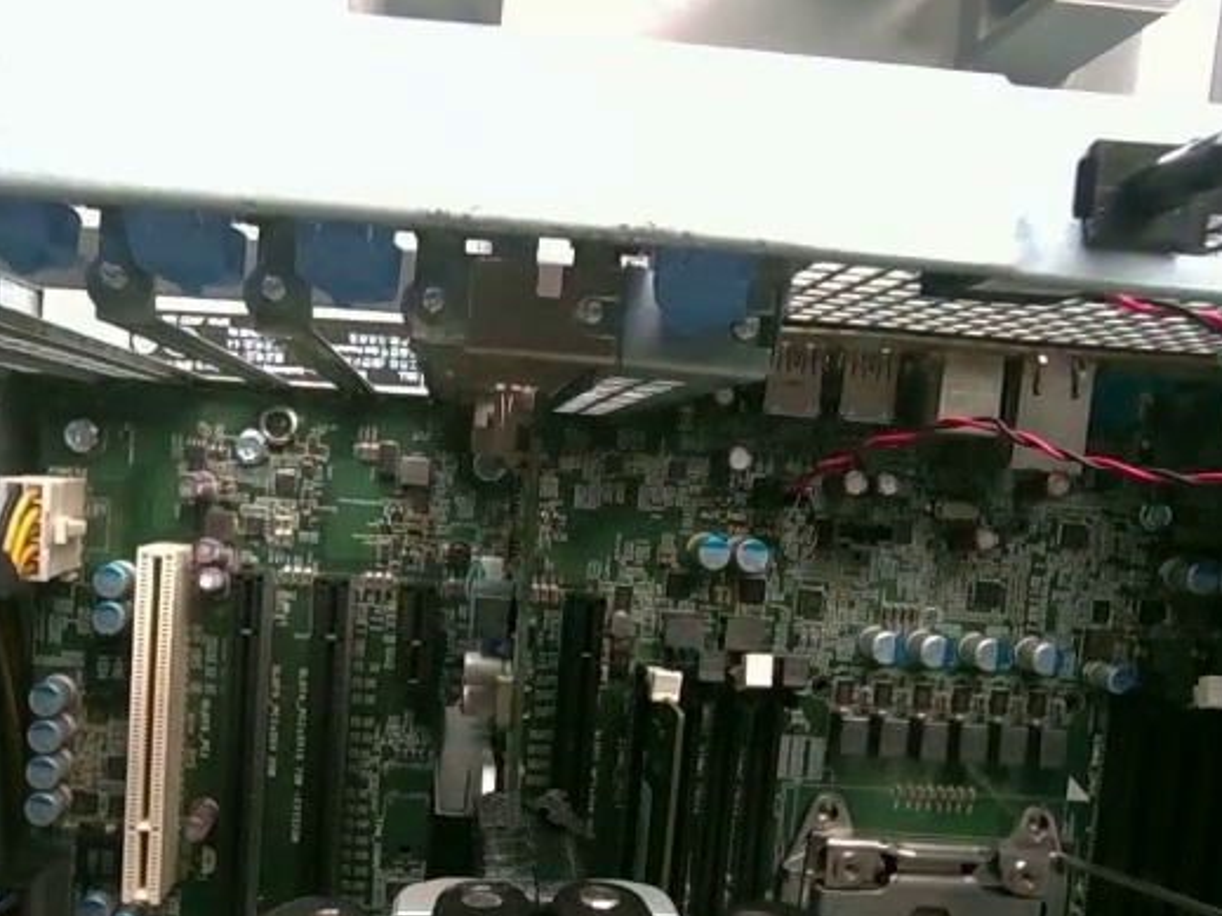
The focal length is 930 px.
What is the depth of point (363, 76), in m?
0.077
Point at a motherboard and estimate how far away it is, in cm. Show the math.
Position in the image: (752, 665)
Endpoints: (39, 679), (1112, 702)
Size in pixels = sqrt((1112 - 39)**2 + (702 - 679)**2) = 1073 px
Physical size ~ 27.3 cm
Depth = focal length * physical size / size in pixels = 930 * 27.3 / 1073 = 23.7 cm
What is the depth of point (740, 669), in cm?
22.0
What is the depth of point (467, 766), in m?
0.170
